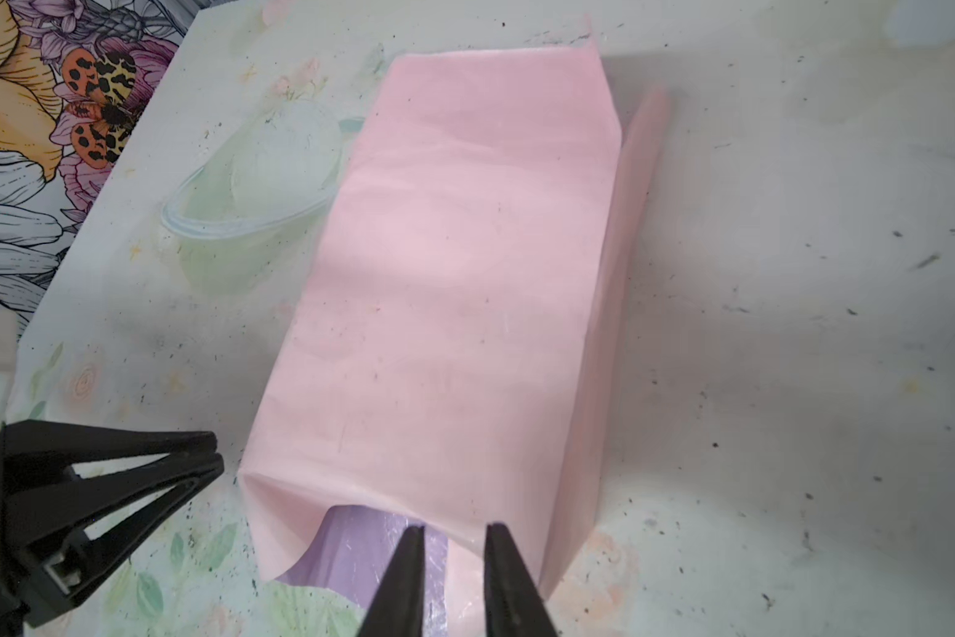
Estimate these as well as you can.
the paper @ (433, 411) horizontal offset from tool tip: left 0.6 cm
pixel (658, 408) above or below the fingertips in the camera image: above
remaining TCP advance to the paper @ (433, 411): 5.8 cm
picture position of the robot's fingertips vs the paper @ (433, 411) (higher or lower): lower
